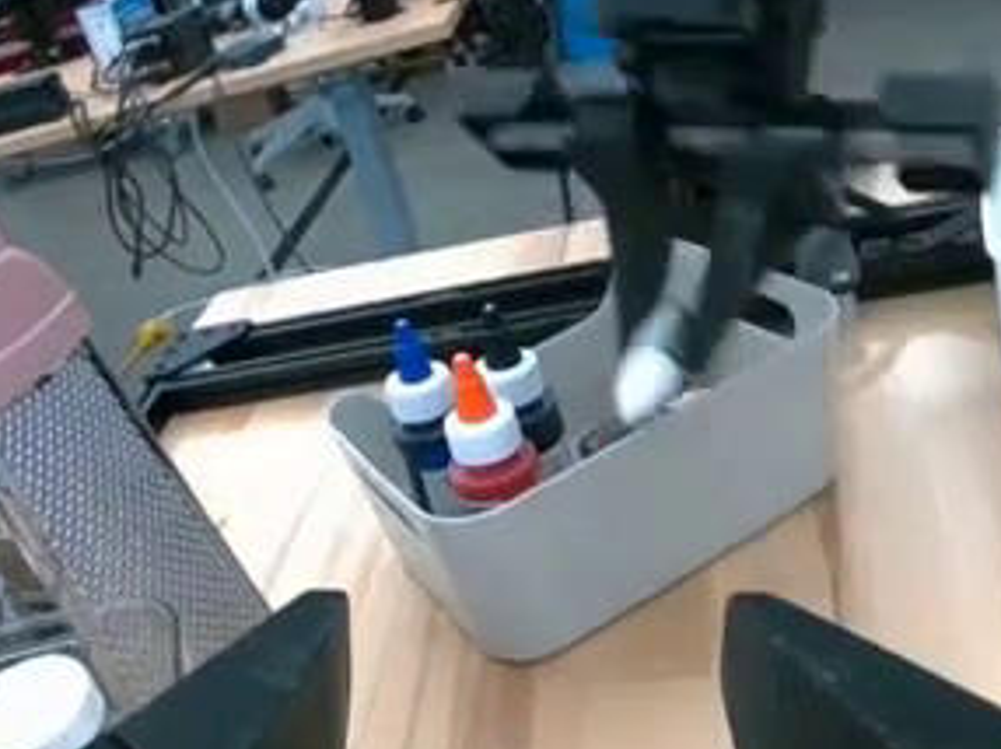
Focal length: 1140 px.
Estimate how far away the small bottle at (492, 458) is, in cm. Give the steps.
Real size ≈ 4.4 cm
Opposite edges: (487, 388), (496, 506)
Apparent size = sqrt((496 - 487)^2 + (506 - 388)^2) = 118 px
Distance from the camera = focal length * real size / apparent size = 1140 * 4.4 / 118 = 42.5 cm
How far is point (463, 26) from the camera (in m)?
1.987
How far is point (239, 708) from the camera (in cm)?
7.9
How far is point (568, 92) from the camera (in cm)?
40.0
